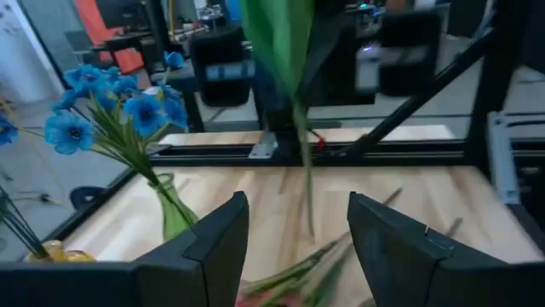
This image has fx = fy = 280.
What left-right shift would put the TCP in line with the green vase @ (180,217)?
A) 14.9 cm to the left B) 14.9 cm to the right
A
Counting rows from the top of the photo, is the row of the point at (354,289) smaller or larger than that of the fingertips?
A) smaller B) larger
B
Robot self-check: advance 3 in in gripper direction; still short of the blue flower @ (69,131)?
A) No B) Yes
B
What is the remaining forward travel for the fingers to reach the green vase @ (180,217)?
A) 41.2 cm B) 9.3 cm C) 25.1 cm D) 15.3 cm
C
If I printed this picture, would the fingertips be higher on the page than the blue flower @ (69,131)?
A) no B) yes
A
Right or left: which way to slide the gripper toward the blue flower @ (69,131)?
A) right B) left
B
